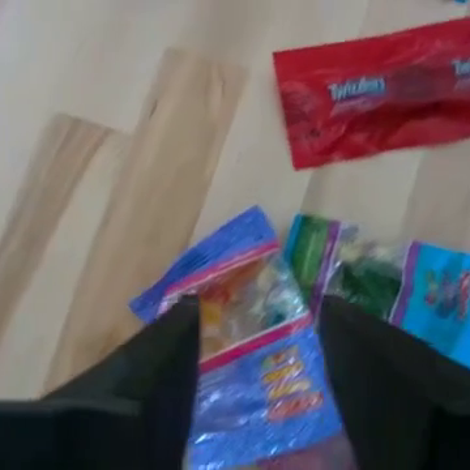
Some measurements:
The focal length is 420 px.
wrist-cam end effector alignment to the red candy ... 0.077 m to the right and 0.055 m up
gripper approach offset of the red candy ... 0.107 m
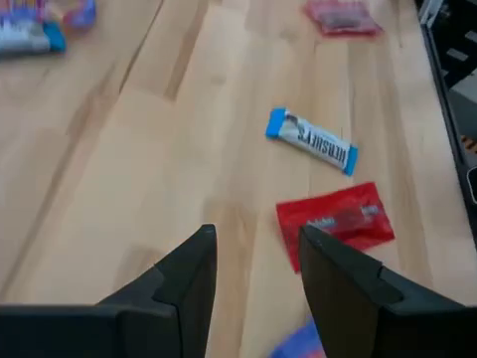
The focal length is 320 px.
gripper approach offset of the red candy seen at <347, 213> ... 0.148 m
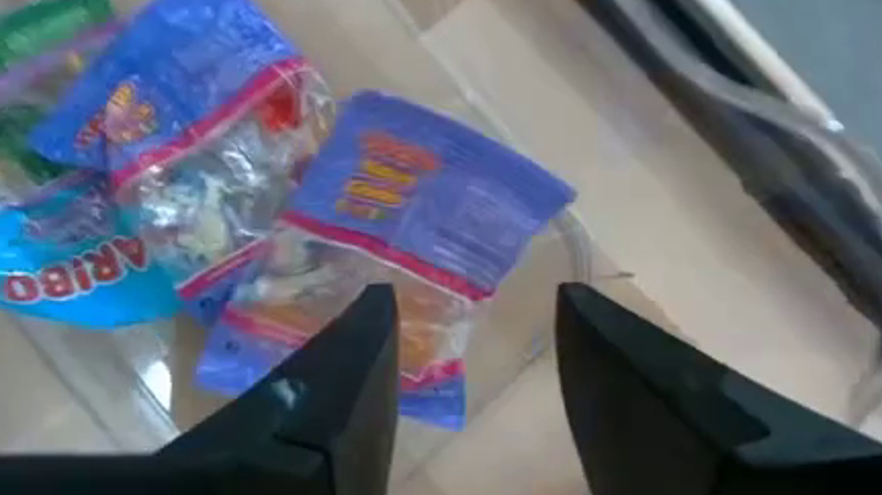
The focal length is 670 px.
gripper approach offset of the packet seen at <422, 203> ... 0.078 m
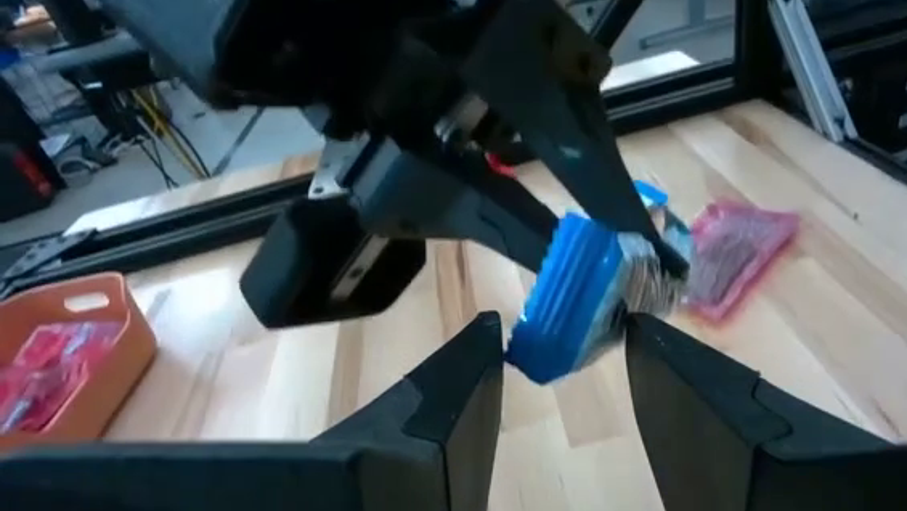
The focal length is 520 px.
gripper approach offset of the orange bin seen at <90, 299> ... 0.244 m
